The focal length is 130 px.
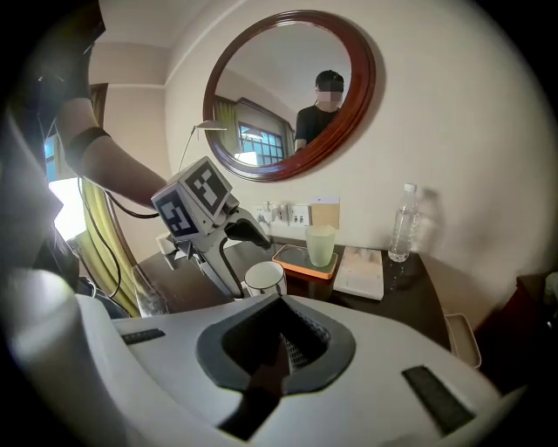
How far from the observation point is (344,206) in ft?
1.342

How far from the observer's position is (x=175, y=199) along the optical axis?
112mm

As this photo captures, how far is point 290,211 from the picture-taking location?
51.6 centimetres

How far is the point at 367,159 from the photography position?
32.1 cm

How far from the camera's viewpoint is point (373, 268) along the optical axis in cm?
29.5

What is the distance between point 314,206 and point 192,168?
0.406m

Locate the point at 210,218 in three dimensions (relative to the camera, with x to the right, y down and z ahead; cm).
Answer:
(-8.1, -0.9, 13.9)

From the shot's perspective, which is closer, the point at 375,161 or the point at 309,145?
the point at 375,161

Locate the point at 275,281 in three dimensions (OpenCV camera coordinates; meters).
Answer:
(-0.012, 0.101, 0.229)

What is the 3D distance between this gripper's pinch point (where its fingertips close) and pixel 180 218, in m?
0.122

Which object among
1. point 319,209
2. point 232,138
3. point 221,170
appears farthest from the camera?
point 221,170

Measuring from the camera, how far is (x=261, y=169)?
1.616 feet

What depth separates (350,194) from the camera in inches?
15.21

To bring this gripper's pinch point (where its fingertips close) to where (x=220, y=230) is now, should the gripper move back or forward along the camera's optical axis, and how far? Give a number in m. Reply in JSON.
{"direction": "forward", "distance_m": 0.072}

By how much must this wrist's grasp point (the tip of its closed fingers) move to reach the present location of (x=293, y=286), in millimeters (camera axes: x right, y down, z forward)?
(36, 99, 206)

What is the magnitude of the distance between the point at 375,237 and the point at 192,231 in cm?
49.1

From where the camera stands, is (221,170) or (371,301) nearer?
(371,301)

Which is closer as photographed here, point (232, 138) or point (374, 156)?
point (374, 156)

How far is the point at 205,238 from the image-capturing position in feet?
0.514

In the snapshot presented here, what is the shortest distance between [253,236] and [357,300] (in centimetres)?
26.2

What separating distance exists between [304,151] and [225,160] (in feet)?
1.305

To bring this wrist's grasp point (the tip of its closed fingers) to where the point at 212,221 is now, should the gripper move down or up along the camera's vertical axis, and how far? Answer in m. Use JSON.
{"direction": "up", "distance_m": 0.059}

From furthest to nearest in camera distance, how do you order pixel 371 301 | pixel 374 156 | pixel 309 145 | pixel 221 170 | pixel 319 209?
pixel 221 170 → pixel 319 209 → pixel 309 145 → pixel 374 156 → pixel 371 301

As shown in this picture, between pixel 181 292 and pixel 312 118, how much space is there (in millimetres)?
669

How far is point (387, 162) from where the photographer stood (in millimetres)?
295

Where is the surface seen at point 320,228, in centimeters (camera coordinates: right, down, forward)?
(10.7, 0.6, 35.6)

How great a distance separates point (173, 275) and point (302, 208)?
54.6 centimetres
